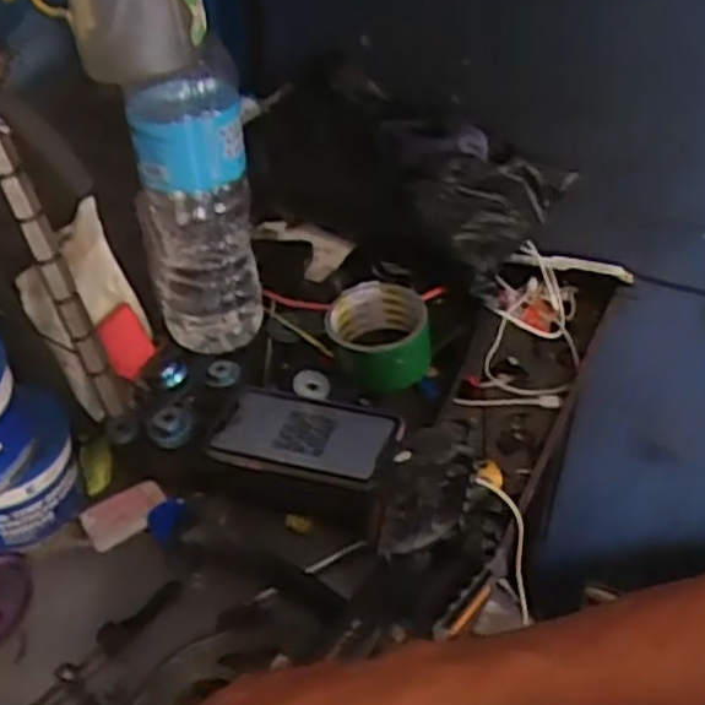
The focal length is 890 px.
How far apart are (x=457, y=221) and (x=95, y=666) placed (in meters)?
0.47

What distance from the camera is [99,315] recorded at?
781mm

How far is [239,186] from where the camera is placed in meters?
0.74

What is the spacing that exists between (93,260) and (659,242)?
0.55 metres

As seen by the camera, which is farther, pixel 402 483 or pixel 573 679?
pixel 402 483

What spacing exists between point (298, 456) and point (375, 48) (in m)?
0.46

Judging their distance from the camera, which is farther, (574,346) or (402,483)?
(574,346)

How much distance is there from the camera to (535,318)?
0.92 meters

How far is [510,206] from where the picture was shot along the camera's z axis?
84.5 centimetres

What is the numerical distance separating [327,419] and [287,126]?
0.34 m

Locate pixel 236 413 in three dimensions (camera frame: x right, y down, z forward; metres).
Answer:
(-0.096, 0.050, 0.745)

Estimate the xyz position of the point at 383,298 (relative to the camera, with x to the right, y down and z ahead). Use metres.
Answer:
(0.027, -0.048, 0.784)

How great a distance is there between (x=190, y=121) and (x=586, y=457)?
0.67 meters

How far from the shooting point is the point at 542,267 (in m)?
0.94

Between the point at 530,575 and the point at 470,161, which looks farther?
the point at 530,575

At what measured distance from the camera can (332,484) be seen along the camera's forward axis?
27.35 inches

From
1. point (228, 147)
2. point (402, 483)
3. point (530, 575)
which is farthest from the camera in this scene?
point (530, 575)

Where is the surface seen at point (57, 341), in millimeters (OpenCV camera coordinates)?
(-229, -9, 697)

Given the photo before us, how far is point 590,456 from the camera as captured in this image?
1.11 metres

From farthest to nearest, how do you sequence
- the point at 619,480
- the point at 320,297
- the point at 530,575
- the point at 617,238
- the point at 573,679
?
the point at 530,575 → the point at 619,480 → the point at 617,238 → the point at 320,297 → the point at 573,679

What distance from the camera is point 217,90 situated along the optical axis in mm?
688

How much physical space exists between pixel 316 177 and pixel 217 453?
0.30 m

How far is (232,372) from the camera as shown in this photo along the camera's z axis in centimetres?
79.5
